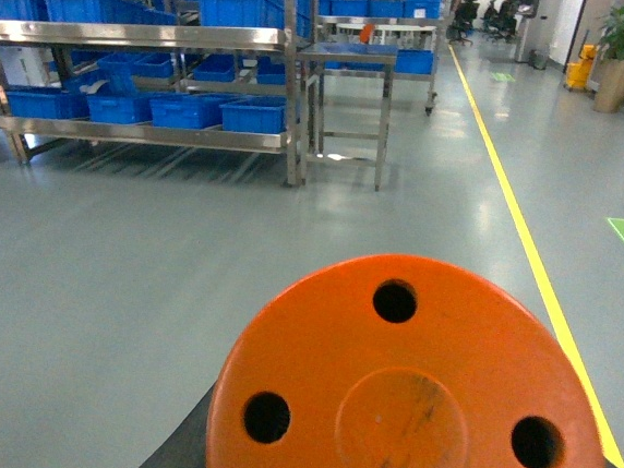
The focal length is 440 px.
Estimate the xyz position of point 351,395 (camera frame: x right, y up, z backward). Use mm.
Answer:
(7, -28, -75)

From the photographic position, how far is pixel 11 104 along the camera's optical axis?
275.1 centimetres

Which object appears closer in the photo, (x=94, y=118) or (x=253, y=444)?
(x=253, y=444)

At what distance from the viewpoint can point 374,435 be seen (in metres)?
0.070

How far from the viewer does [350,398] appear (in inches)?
2.94

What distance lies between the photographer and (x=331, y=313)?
3.17 inches

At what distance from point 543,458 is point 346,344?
3.7cm

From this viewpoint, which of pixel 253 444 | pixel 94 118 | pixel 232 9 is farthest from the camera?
pixel 94 118

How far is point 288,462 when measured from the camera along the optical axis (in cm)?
7.0

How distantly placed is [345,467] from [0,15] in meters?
3.242

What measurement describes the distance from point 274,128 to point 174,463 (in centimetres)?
251.0

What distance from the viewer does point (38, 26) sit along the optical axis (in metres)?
2.452

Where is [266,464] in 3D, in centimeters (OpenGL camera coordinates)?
(-0.7, -3.7, -7.0)

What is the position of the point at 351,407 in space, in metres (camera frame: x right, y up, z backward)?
(0.007, -0.030, -0.074)

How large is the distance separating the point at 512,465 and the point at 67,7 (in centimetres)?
297.0

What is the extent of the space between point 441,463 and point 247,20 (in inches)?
96.90

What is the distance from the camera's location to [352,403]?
0.074 m

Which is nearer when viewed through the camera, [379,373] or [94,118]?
[379,373]

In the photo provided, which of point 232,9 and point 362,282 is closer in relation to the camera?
point 362,282

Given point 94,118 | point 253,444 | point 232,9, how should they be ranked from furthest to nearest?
point 94,118, point 232,9, point 253,444

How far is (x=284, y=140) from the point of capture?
100.81 inches

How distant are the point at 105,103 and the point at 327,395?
118.86 inches

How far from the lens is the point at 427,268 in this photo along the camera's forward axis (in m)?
0.081
